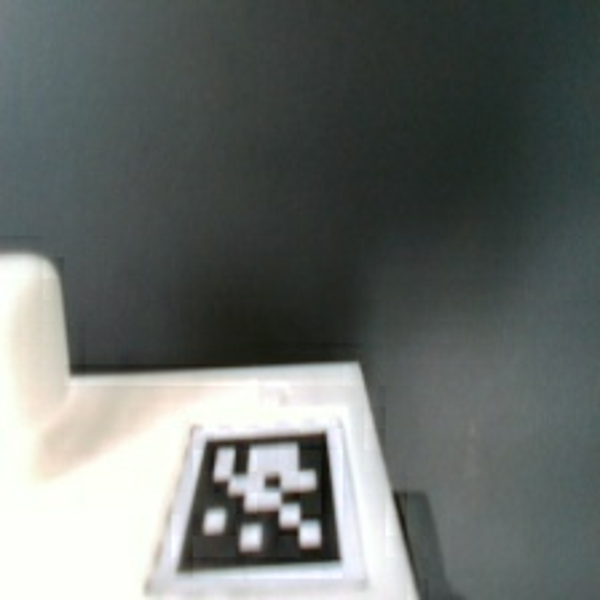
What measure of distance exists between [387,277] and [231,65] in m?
0.043

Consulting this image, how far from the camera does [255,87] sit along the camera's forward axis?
8.9cm

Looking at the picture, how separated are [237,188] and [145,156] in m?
0.019

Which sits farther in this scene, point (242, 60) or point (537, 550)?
point (537, 550)

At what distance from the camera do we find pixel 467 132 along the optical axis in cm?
9.4

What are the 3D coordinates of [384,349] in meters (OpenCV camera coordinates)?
(0.019, 0.007, 0.100)

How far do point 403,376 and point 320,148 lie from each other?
3.7 cm

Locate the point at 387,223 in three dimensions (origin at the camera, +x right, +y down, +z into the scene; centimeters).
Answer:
(1.9, -0.9, 9.6)

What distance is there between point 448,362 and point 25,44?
0.327 feet

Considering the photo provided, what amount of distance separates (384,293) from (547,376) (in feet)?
0.142

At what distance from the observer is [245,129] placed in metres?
0.090

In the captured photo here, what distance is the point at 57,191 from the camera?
0.090 meters

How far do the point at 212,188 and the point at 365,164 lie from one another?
0.110 feet

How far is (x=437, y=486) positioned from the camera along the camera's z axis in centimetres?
10.7

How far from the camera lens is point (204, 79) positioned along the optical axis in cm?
8.8

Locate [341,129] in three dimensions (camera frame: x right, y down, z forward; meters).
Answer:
(0.008, -0.020, 0.092)

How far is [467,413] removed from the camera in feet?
0.342

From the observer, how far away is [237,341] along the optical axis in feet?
0.320

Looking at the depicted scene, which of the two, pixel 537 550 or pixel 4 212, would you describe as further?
pixel 537 550

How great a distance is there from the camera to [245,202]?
9.3 cm
